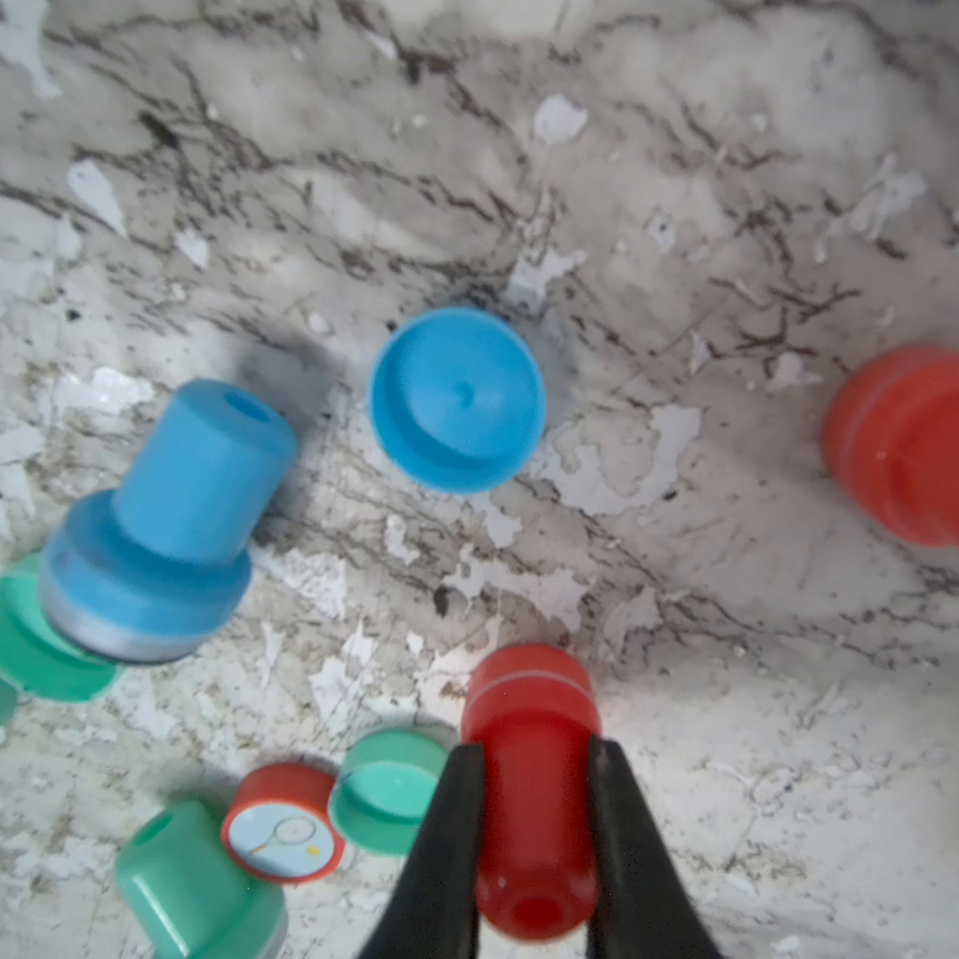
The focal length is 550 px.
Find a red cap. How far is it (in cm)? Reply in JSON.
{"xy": [282, 839], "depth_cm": 11.8}
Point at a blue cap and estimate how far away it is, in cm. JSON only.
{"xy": [455, 378], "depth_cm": 8.5}
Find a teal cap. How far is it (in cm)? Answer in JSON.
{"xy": [390, 774], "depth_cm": 11.6}
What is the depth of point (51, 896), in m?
0.14
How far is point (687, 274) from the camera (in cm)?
8.2
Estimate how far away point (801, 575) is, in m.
0.10
